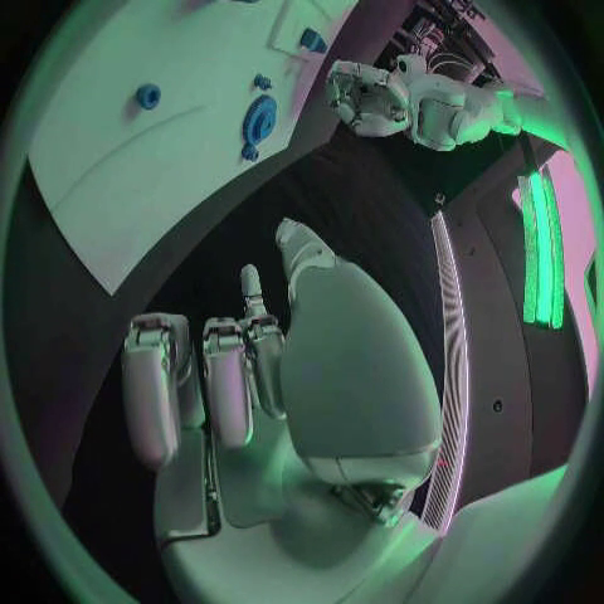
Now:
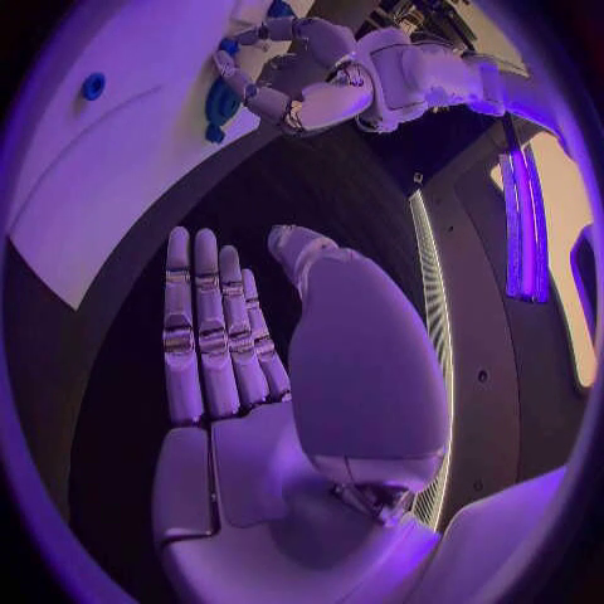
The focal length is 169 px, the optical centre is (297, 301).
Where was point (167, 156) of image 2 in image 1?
[207, 169]
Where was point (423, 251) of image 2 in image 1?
[444, 274]
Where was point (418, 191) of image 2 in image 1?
[439, 212]
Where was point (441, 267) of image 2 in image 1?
[461, 292]
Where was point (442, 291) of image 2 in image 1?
[461, 317]
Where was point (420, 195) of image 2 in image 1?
[442, 216]
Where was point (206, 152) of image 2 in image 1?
[241, 168]
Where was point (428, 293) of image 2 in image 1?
[447, 318]
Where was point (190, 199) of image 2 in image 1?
[223, 210]
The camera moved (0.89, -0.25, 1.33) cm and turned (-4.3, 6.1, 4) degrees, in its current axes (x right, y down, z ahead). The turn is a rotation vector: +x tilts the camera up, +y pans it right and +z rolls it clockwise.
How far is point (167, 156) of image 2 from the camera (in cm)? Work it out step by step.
Match in image 1: (207, 169)
Lens distortion: too large to triangulate
Depth ≈ 12.7 cm
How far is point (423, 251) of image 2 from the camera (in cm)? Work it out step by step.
Match in image 1: (444, 274)
Lens distortion: too large to triangulate
Depth ≈ 197.4 cm
